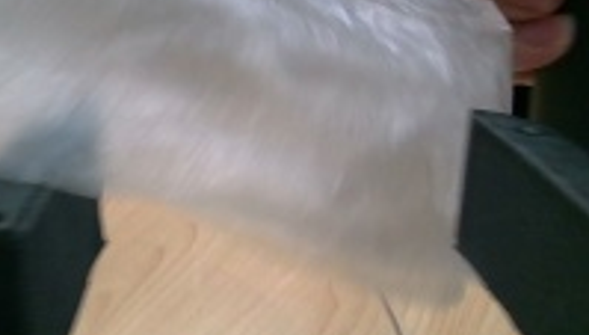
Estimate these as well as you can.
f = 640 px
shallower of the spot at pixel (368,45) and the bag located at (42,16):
bag located at (42,16)
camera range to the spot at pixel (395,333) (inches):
15
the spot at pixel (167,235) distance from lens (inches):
16
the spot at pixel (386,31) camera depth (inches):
5
